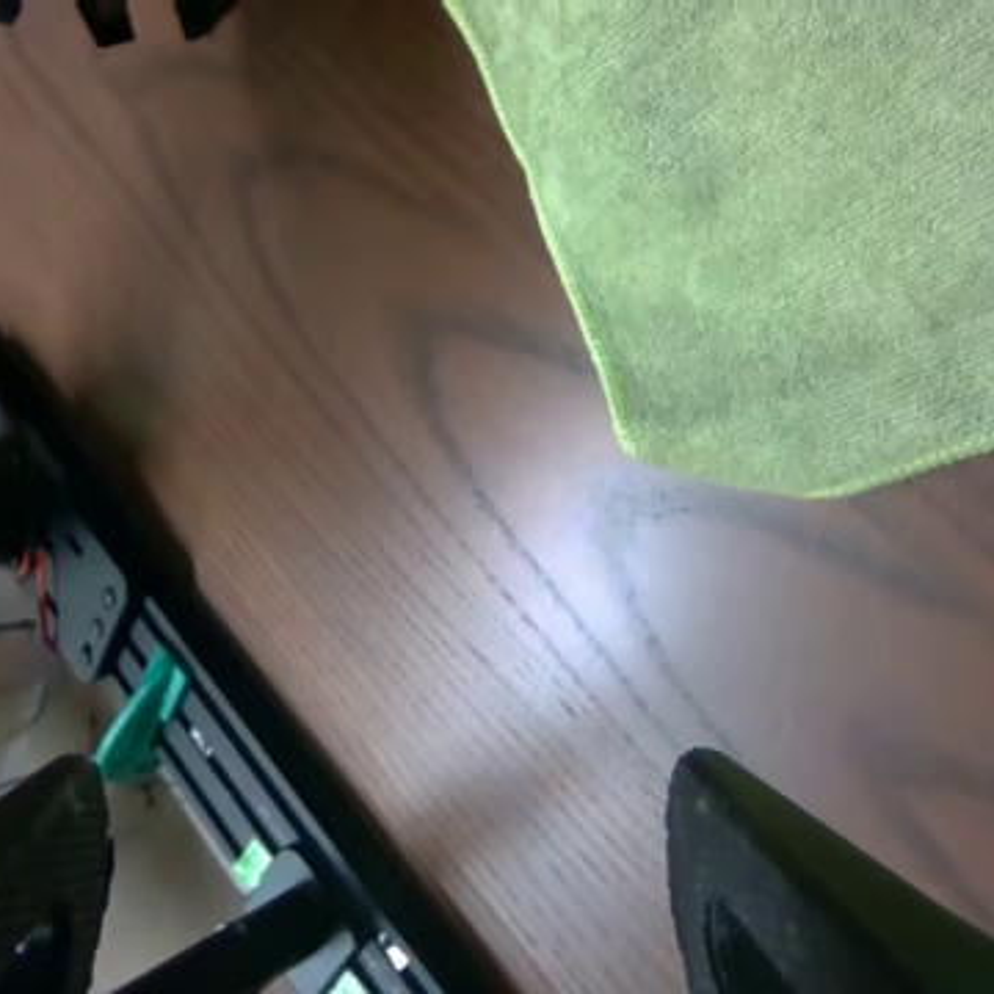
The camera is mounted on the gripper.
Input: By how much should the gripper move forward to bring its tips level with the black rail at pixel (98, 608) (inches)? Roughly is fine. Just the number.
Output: 11
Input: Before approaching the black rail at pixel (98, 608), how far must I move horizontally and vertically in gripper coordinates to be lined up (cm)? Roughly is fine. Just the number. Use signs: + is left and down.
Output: [13, 15]
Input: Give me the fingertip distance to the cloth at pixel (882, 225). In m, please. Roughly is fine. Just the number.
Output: 0.20
